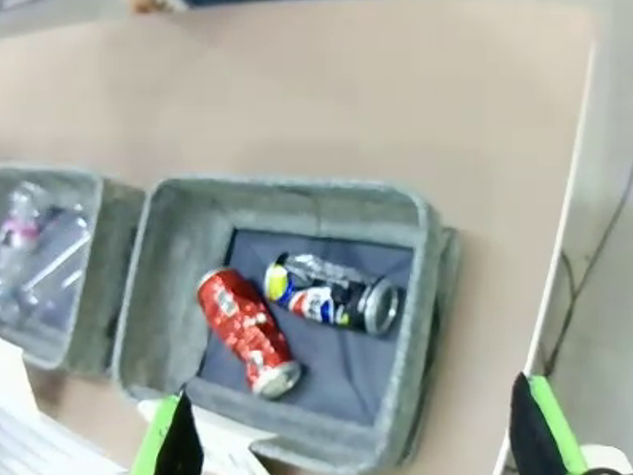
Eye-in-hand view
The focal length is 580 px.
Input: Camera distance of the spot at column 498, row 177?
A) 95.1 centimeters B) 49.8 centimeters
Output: B
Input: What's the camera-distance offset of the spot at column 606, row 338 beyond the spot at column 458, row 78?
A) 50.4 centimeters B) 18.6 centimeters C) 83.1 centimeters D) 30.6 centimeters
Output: A
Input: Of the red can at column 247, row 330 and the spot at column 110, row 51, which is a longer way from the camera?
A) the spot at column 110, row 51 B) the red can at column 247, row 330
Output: A
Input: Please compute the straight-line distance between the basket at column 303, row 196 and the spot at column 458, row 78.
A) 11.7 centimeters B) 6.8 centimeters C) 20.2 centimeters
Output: C
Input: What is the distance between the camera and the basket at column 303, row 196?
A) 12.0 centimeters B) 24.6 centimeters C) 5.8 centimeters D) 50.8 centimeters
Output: D
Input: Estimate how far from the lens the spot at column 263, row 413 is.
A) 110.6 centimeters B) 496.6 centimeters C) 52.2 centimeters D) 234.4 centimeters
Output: C
